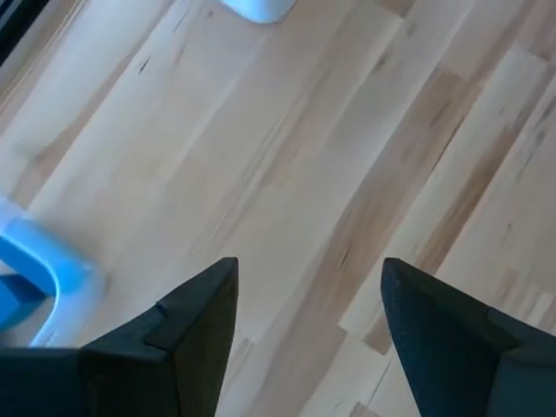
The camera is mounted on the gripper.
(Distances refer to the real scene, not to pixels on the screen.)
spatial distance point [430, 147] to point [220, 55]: 8 inches.
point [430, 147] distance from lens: 12 inches.
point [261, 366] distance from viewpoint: 12 inches.
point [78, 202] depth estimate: 12 inches.
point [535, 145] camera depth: 12 inches.
